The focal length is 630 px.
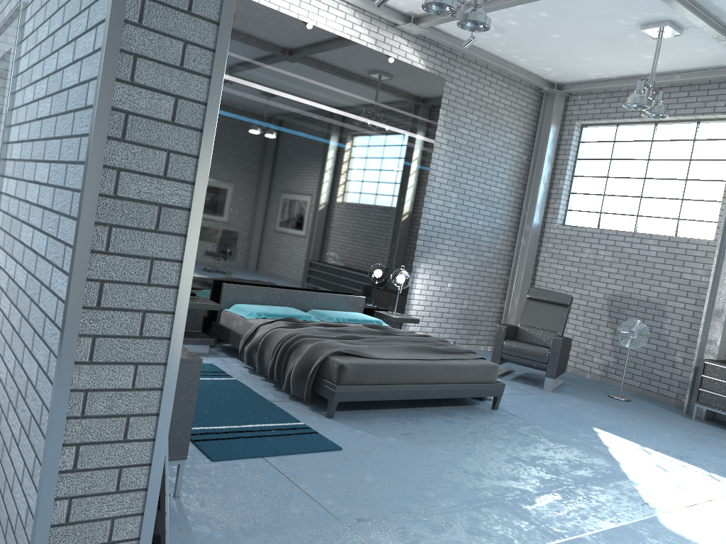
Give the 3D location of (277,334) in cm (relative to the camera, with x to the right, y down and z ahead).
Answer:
(-74, 54, 543)

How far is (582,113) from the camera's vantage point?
29.4 feet

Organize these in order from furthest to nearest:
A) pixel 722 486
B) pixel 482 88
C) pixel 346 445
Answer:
pixel 482 88
pixel 722 486
pixel 346 445

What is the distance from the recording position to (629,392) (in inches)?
310

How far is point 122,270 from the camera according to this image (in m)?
1.63

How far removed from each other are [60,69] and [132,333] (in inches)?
35.6

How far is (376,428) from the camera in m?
4.62

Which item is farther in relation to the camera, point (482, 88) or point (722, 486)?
point (482, 88)

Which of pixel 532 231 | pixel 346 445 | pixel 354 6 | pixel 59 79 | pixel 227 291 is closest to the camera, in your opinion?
pixel 59 79

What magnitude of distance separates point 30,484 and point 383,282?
245 inches

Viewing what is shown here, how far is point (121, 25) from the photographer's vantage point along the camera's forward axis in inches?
60.5

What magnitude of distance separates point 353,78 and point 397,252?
2.15 metres

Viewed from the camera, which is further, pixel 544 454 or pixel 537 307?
pixel 537 307

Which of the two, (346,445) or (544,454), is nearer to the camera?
(346,445)

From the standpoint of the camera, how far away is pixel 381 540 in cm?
292

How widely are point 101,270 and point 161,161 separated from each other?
0.32 metres

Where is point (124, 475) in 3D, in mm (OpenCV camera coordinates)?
(-651, 556, 1714)

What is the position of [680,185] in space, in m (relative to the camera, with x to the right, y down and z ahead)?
(4.02, -1.10, 7.94)

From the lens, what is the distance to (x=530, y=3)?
6427mm

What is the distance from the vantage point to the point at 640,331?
724 cm

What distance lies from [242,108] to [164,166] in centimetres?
496

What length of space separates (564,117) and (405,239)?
3.30 m

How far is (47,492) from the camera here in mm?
1595
